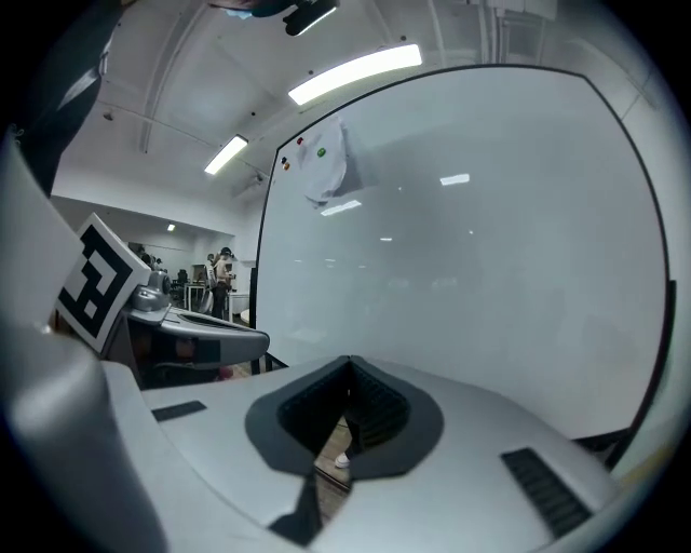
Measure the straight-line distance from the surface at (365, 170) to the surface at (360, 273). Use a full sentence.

The surface at (365, 170) and the surface at (360, 273) sit about 25.1 cm from each other.

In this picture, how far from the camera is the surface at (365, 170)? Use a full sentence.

From where the picture was taken, the surface at (365, 170) is about 34.9 cm away.

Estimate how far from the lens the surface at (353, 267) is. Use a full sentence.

Seen from the camera, the surface at (353, 267) lies at a depth of 35.5 cm.

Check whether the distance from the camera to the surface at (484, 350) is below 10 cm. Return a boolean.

False

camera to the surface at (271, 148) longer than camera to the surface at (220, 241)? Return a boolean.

False

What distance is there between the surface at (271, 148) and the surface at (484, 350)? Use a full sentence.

The distance separating the surface at (271, 148) and the surface at (484, 350) is roughly 346.2 cm.

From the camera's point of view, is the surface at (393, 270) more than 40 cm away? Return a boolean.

False

